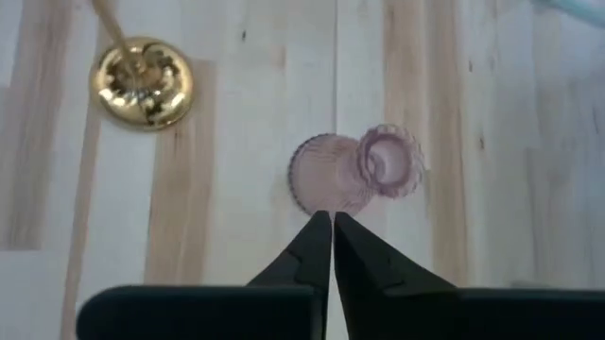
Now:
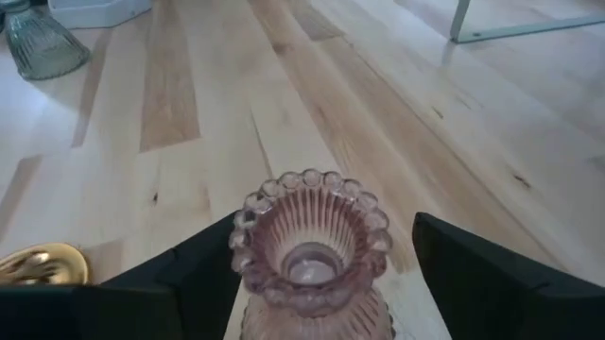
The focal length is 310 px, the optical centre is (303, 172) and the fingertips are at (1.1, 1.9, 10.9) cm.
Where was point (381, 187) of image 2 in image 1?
[403, 104]
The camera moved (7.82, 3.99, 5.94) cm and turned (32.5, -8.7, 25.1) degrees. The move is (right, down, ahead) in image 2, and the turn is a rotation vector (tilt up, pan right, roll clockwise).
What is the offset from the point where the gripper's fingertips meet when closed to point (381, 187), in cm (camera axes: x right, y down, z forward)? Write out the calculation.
Match in image 1: (403, 104)
Lens distortion: small
Corrected for the turn = (403, 104) rotated by (-32.5, 8.7, -25.1) degrees = (456, 230)
Shift in x = 456 - 381 = 75 px
Pixels from centre = 456 - 303 = 153 px
Depth = (focal length * move right - pixels from centre * move ahead) / shift = (310 * 7.82 - 153 * 5.94) / 75 = (2424.2 - 908.82) / 75 = 1515.38 / 75 = 20.2 cm
Right of the camera = (x - centre x) * depth / focal length = (381 - 303) * 20.2 / 310 = 5.1 cm
Down from the camera = (y - centre y) * depth / focal length = (187 - 172) * 20.2 / 310 = 1.0 cm
From the fingertips = (right, down, depth) - fingertips = (5.1, 1.0, 20.2) - (1.1, 1.9, 10.9) = (4.0, -0.9, 9.3) cm
Is that point where the fingertips would close? no
